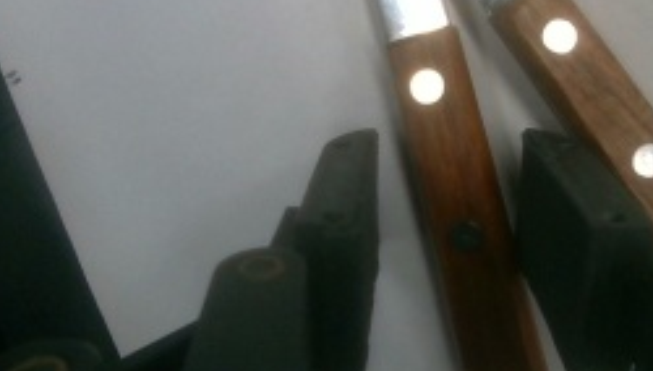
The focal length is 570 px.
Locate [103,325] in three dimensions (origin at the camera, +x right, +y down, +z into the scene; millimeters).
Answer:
(-44, 28, 124)

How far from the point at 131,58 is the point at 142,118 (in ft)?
0.040

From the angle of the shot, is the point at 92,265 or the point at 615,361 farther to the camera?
the point at 92,265

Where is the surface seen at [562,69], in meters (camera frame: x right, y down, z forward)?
(0.041, -0.020, 0.094)

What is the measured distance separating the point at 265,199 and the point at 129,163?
0.028 meters

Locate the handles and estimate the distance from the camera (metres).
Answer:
(474, 215), 0.099 metres

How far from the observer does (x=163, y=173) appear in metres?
0.119

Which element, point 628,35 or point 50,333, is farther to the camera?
point 50,333

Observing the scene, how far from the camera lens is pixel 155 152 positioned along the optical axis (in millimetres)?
119

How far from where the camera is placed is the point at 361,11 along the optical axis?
0.362 feet

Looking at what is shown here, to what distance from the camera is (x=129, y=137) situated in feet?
0.391

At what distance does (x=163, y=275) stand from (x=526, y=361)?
0.237 ft

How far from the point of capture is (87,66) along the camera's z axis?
119 millimetres

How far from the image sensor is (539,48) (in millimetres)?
94

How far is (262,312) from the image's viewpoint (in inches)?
2.49

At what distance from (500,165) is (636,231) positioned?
0.045 metres

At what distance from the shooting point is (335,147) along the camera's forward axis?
10.6 centimetres

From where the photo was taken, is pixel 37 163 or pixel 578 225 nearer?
pixel 578 225
